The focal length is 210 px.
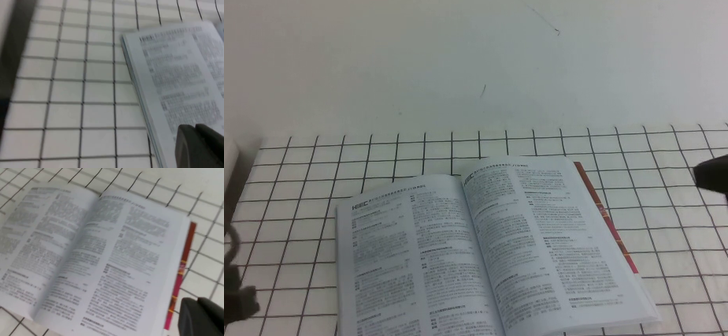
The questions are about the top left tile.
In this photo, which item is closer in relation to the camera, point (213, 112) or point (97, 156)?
point (97, 156)

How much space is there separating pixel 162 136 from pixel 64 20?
0.975 feet

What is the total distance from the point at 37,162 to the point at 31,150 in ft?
0.063

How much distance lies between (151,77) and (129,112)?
0.085 m

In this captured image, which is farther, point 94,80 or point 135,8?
point 135,8

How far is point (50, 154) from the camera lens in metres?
0.290

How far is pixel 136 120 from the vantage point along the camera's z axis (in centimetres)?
33.7

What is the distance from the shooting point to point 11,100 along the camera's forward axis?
12.76 inches

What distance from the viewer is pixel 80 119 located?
12.76 inches

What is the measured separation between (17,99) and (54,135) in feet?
0.275

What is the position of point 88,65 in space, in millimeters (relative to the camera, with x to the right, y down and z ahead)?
(-45, -35, 384)

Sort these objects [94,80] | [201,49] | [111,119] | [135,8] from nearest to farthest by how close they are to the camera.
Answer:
[111,119]
[94,80]
[201,49]
[135,8]

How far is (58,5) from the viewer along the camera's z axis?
45.0 cm

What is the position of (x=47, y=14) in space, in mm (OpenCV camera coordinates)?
(-133, -144, 431)

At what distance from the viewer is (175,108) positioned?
359 mm

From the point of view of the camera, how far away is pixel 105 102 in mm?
347

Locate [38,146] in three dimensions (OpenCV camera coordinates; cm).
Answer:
(-10.3, 8.5, 29.4)

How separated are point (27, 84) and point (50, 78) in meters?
0.037

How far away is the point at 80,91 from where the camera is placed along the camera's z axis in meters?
0.352

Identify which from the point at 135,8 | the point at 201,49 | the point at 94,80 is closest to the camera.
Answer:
the point at 94,80

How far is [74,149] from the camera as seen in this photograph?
0.978 ft

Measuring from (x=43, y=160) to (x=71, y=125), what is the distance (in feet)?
0.199

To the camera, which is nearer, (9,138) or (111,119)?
(9,138)
